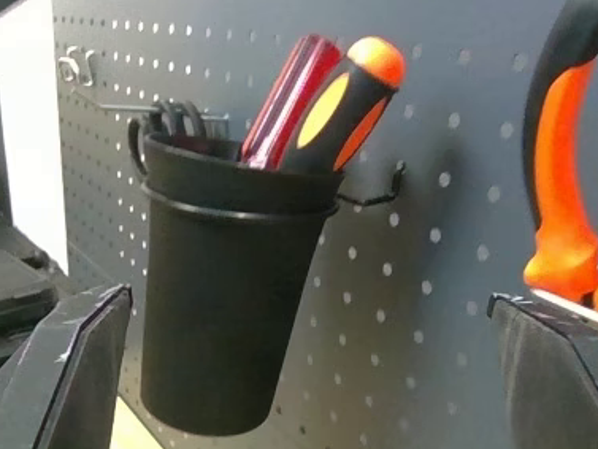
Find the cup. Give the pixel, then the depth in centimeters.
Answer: (222, 291), 24.1 centimetres
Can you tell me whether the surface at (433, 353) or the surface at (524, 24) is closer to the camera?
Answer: The surface at (524, 24).
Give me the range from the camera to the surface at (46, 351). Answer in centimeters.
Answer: 9.5 centimetres.
